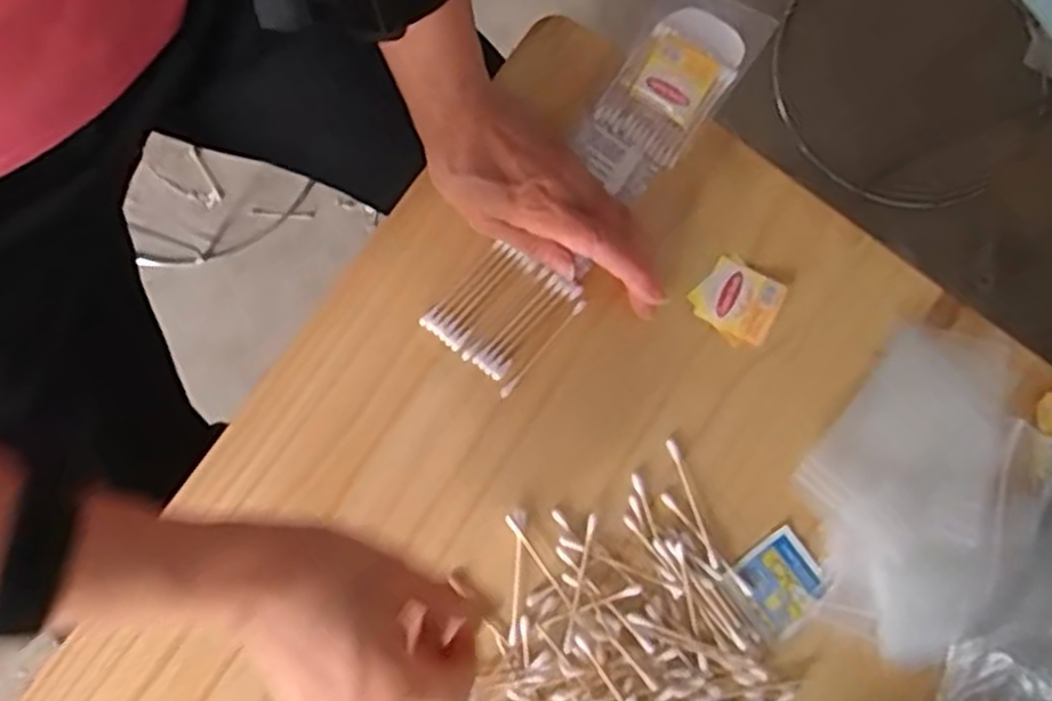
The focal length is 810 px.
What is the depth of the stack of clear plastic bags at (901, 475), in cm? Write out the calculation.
Edges: (916, 324), (916, 667)
Actual size ≈ 19.1 cm
Size in the image = 667 - 324 = 343 px
Distance from the camera = focal length × actual size / size in the image = 810 × 19.1 / 343 = 45.1 cm
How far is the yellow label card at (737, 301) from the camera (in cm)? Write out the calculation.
Edges: (696, 284), (772, 326)
Actual size ≈ 5.0 cm
Size in the image = √((772 - 696)² + (326 - 284)²) = 87 px
Distance from the camera = focal length × actual size / size in the image = 810 × 5.0 / 87 = 46.6 cm
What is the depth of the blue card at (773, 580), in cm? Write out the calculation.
Edges: (754, 544), (807, 615)
Actual size ≈ 4.9 cm
Size in the image = √((807 - 754)² + (615 - 544)²) = 89 px
Distance from the camera = focal length × actual size / size in the image = 810 × 4.9 / 89 = 44.6 cm
